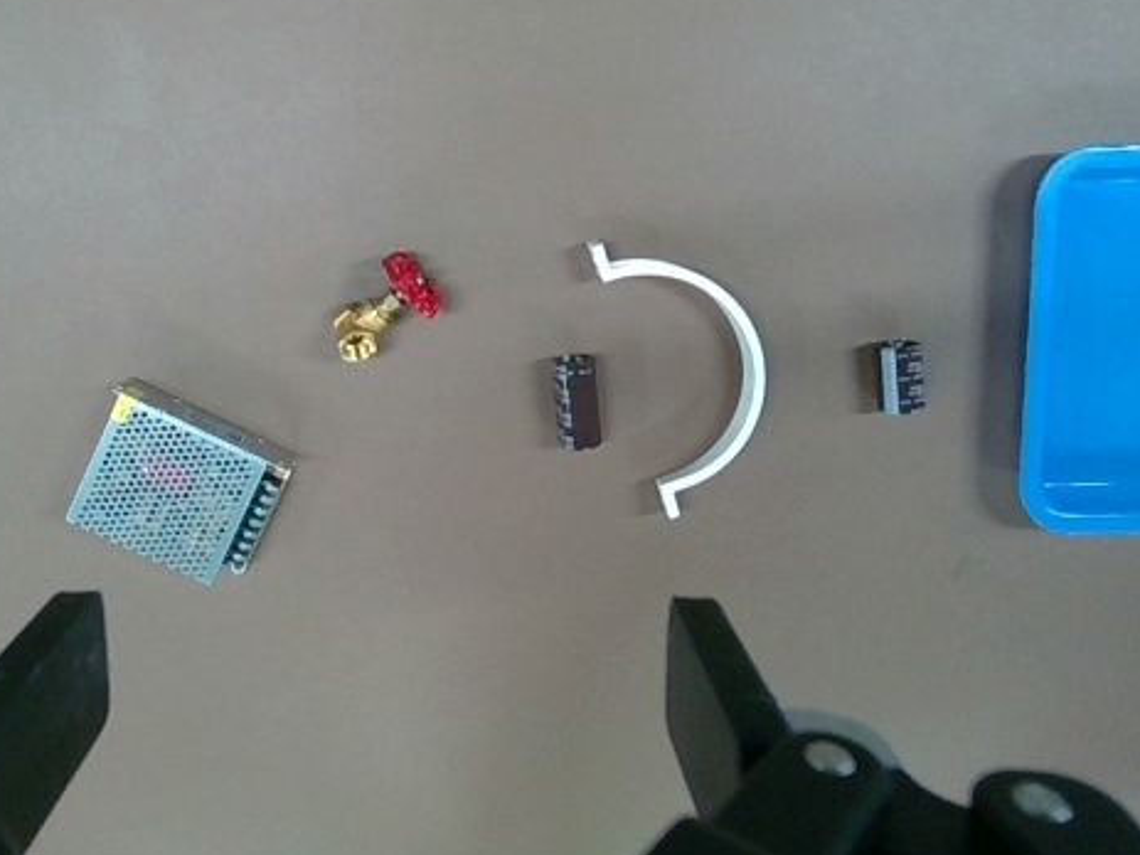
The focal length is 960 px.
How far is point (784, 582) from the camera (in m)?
0.689
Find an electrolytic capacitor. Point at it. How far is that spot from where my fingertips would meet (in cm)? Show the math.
Where the fingertips would meet: pixel (386, 650), depth ≈ 16.4 cm
Electrolytic capacitor: pixel (577, 415), depth ≈ 64.4 cm
Ahead = object depth - fingertip depth = 64.4 - 16.4 = 48.0 cm
Right of the fingertips ≈ 9.9 cm
Down from the fingertips ≈ 2.3 cm
Straight-line distance = √(ahead² + right² + down²) = √(48.0² + 9.9² + 2.3²) = 49.1 cm
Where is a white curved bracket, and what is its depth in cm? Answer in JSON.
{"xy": [638, 267], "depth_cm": 63.9}
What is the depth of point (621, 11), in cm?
64.1
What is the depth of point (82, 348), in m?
0.670
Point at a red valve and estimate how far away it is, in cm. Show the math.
Position in the image: (414, 289)
Edge pixels: (389, 255), (435, 316)
Size in pixels = √((435 - 389)² + (316 - 255)²) = 76 px
Physical size ≈ 5.0 cm
Depth = focal length × physical size / size in pixels = 960 × 5.0 / 76 = 63.2 cm
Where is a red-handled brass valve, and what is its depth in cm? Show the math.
Position in the image: (358, 326)
Edge pixels: (335, 333), (427, 276)
Size in pixels = √((427 - 335)² + (333 - 276)²) = 108 px
Physical size ≈ 7.5 cm
Depth = focal length × physical size / size in pixels = 960 × 7.5 / 108 = 66.7 cm
